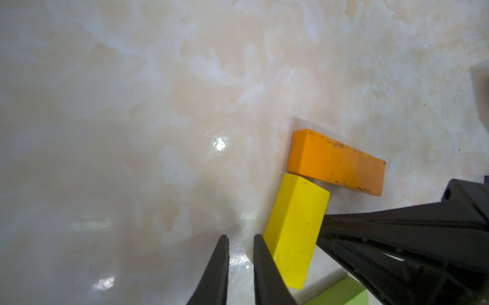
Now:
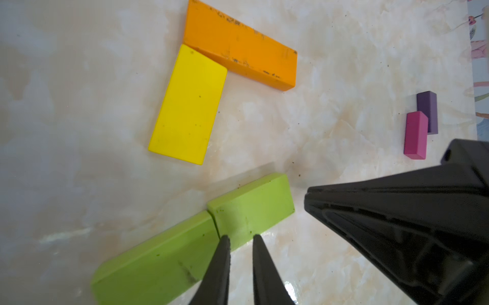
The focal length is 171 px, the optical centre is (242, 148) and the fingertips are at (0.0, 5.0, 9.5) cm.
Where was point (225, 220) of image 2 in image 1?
out of view
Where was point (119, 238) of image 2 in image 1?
out of view
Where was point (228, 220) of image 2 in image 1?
out of view
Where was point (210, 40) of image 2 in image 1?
[319, 167]
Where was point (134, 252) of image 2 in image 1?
out of view
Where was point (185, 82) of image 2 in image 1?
[298, 212]
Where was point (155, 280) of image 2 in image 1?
out of view
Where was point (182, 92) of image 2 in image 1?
[295, 222]
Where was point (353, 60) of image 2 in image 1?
[427, 150]
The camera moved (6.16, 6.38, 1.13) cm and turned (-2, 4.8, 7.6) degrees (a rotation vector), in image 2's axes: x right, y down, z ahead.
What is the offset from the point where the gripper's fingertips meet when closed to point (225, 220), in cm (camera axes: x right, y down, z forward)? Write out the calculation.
In image 1: out of view, so can't triangulate
Depth: about 10.5 cm
Right of the camera: about -1.0 cm
Down from the camera: about 4.1 cm
Offset = (right, down, depth) - fingertips = (-1.0, 4.1, 10.5) - (0.0, 5.0, 9.5) = (-1.0, -0.9, 1.0) cm
If I closed now, would that point be between the fingertips? maybe
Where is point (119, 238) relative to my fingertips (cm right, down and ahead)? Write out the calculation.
In image 1: out of view, so can't triangulate
Depth: about 9.3 cm
Right of the camera: about -6.7 cm
Down from the camera: about 4.5 cm
Offset = (right, down, depth) - fingertips = (-6.7, 4.5, 9.3) - (0.0, 5.0, 9.5) = (-6.7, -0.5, -0.2) cm
If I closed now, would that point be between the fingertips? no
